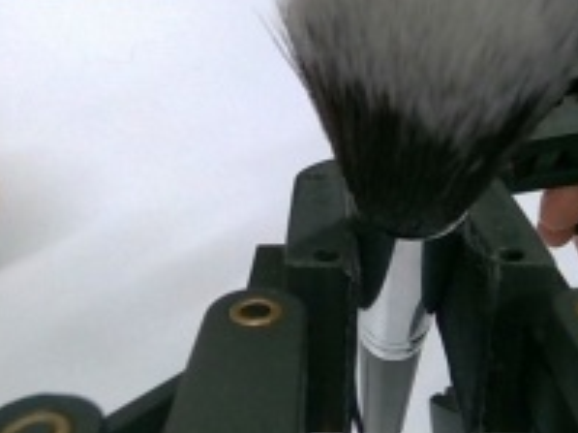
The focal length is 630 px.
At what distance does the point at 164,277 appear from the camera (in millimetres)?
280

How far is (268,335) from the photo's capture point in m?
0.07

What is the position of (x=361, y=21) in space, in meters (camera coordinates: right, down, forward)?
(0.008, -0.020, 0.063)

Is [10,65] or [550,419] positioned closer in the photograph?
[550,419]

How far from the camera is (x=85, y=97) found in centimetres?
36.4

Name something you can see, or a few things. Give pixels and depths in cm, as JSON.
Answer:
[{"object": "makeup brush", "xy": [431, 59], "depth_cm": 6.2}]

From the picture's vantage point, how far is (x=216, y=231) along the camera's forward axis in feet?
1.02

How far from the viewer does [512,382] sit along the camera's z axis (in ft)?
0.27

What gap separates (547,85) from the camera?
0.202 ft

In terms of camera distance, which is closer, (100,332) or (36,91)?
(100,332)

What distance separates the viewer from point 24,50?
0.38 m

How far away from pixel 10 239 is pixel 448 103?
25.2 cm

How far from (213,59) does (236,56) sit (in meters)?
0.02

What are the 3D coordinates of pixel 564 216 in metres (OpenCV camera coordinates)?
(0.077, 0.000, 0.171)

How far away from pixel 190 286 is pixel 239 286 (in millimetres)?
22

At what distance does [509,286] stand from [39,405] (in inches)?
2.12

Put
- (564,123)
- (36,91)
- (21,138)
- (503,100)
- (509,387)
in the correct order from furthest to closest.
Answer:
(36,91) → (21,138) → (564,123) → (509,387) → (503,100)

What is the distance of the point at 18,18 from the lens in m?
0.41
